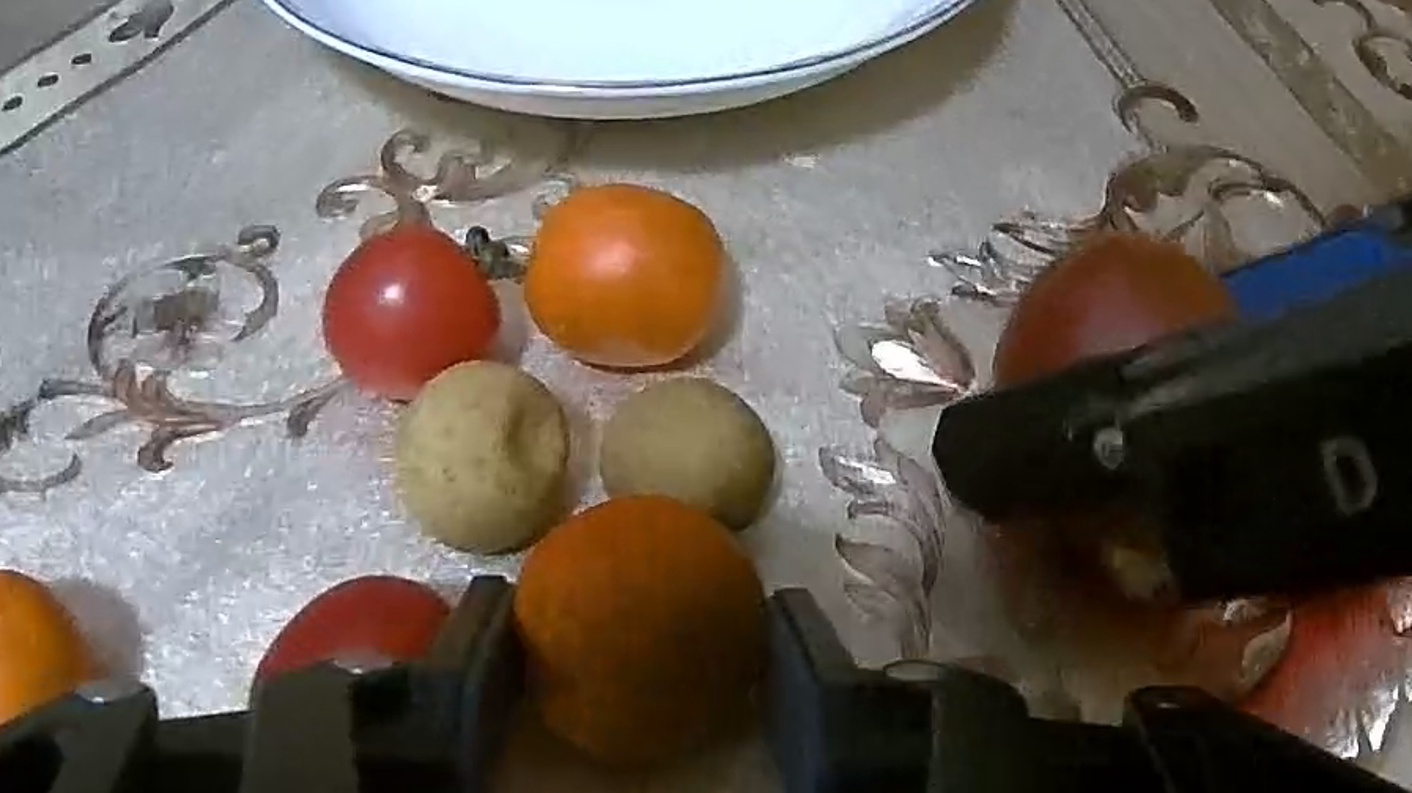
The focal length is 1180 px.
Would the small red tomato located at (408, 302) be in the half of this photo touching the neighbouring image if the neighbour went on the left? yes
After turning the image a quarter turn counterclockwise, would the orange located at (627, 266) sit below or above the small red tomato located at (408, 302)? above
